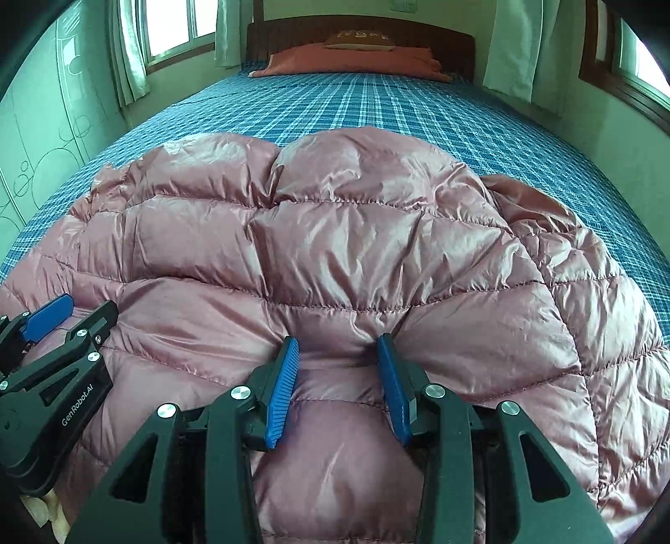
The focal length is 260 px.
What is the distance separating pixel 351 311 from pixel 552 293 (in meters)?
0.121

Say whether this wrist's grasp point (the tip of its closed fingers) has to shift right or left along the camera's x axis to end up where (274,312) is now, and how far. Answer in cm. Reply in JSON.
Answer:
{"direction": "left", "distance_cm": 3.3}

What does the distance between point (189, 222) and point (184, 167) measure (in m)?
0.055

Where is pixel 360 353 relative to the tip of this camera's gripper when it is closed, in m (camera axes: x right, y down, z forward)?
(0.009, -0.002, -0.010)

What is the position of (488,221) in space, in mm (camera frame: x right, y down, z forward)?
(101, -41, 150)

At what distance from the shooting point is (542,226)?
0.146 m

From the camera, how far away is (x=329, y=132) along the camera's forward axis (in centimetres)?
16.5

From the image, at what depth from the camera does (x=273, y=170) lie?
15.2 cm

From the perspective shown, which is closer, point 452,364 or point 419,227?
point 452,364

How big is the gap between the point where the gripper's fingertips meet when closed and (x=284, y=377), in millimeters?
42

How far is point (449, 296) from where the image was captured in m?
0.123

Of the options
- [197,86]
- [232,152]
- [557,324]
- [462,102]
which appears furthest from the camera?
[197,86]

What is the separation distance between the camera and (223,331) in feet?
0.369

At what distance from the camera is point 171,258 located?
123 millimetres

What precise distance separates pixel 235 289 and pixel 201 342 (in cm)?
3.4

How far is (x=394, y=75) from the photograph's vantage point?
33.49 inches

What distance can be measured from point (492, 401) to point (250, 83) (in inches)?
44.64

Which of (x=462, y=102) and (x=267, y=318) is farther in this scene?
(x=462, y=102)

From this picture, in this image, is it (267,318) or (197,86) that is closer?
(267,318)

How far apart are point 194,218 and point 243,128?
295 mm

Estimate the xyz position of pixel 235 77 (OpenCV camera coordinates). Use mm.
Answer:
(-542, -1074, 954)

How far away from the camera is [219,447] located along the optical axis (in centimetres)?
5.1

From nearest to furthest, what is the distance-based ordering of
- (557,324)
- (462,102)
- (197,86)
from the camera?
1. (557,324)
2. (462,102)
3. (197,86)

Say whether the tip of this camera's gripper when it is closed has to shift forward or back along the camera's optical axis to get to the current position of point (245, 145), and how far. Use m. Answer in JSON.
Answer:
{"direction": "forward", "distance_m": 0.034}

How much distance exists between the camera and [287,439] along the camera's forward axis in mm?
87

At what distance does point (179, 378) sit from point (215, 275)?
57 millimetres

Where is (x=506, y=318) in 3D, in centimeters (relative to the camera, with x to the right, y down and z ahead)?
(8.2, 1.8, 10.5)
